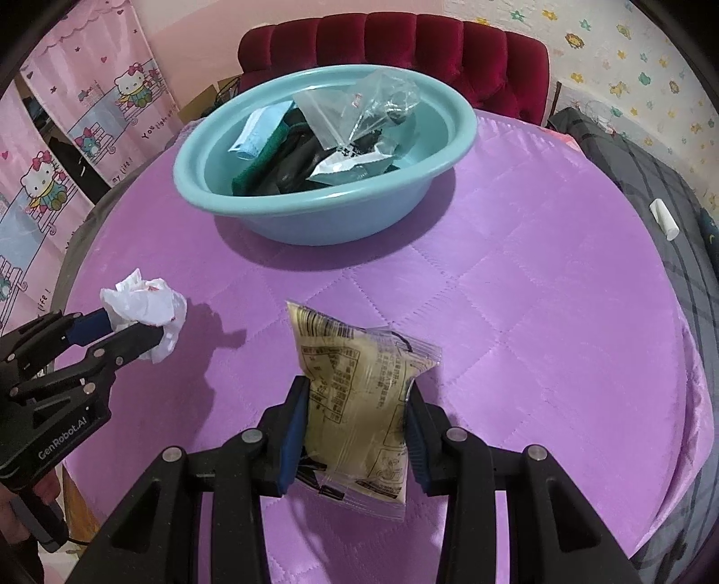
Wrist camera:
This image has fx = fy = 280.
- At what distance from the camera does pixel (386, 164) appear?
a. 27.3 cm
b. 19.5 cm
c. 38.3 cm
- b. 19.5 cm
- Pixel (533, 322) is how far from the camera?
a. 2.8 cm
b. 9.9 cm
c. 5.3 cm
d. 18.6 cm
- d. 18.6 cm
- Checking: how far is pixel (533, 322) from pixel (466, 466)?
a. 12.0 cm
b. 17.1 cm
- b. 17.1 cm
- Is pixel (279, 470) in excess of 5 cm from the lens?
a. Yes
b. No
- a. Yes
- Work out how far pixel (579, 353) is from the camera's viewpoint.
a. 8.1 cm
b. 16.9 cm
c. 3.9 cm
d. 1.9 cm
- b. 16.9 cm
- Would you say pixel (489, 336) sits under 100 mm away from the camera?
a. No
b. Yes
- a. No
